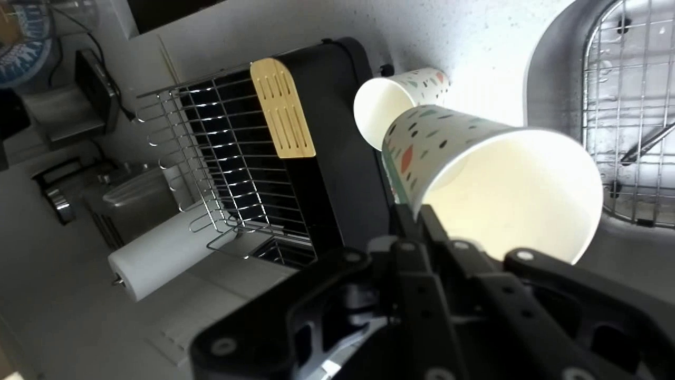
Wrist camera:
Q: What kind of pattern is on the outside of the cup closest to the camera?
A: Scattered colored speckles on white
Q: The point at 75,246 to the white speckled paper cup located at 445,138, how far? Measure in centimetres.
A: 177.9
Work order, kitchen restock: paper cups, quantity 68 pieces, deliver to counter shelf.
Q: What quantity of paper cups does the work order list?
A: 68 pieces
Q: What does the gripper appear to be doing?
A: It appears to be handling a patterned cup beside the sink.
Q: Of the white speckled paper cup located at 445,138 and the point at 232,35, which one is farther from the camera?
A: point at 232,35
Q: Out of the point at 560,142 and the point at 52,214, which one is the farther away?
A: point at 52,214
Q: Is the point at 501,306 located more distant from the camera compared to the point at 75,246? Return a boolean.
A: false
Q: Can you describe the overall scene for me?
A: A dark gripper reaches over a pale kitchen counter beside a sink with a metal wire rack in it. Two light-colored cups are near the gripper, next to a black dish rack with a slotted tan piece on it. A white paper roll and some other kitchen items are in the background.
